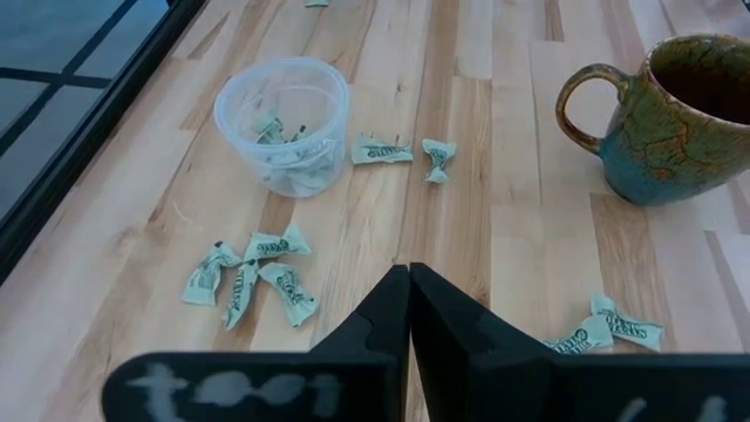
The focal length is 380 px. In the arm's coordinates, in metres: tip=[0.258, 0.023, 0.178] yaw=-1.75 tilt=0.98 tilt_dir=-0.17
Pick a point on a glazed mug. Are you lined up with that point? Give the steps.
Glazed mug: at (673, 148)
Going straight down, the gripper lands at: (398, 401)
Gap right in the image ≈ 0.194 m
Gap up in the image ≈ 0.142 m
Image right, in the arm's axes = (cos(yaw), sin(yaw)) = (cos(-1.75), sin(-1.75)) = (-0.178, -0.984)
Image up, in the arm's axes = (-sin(yaw), cos(yaw)) = (0.984, -0.178)
Move = gap right × image right + gap up × image up = 0.194 × (-0.178, -0.984) + 0.142 × (0.984, -0.178) = (0.105, -0.216) m
Goal = tip + move = (0.258, 0.023) + (0.105, -0.216) = (0.363, -0.193) m
Distance to move = √(0.105² + (-0.216)²) = 0.240 m
Lined up (within 0.02 m)? 0.240 ≥ 0.02, so no
